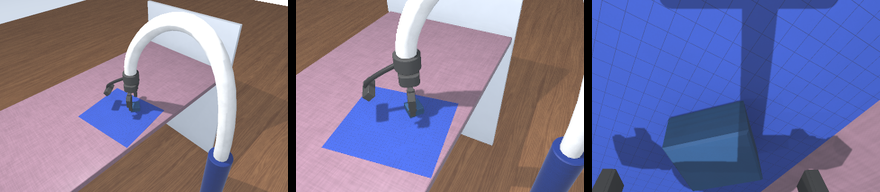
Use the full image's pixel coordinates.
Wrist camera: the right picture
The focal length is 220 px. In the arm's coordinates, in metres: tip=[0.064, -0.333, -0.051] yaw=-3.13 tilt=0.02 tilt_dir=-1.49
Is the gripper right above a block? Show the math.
Block: pixel (713, 147)
Spot straight below the gripper: (710, 160)
Offset right in the image ≈ 0.001 m
Offset up in the image ≈ 0.011 m
Image right, in the arm's axes = (cos(yaw), sin(yaw)) = (cos(-3.13), sin(-3.13)) = (-1.000, -0.012)
Image up, in the arm's axes = (-sin(yaw), cos(yaw)) = (0.012, -1.000)
Move = offset right × image right + offset up × image up = 0.001 × (-1.000, -0.012) + 0.011 × (0.012, -1.000) = (-0.001, -0.011) m
New position = tip + move = (0.064, -0.333) + (-0.001, -0.011) = (0.063, -0.344) m
Length of the move = √((-0.001)² + (-0.011)²) = 0.011 m
Lined up (within 0.02 m)? 0.011 < 0.02, so yes
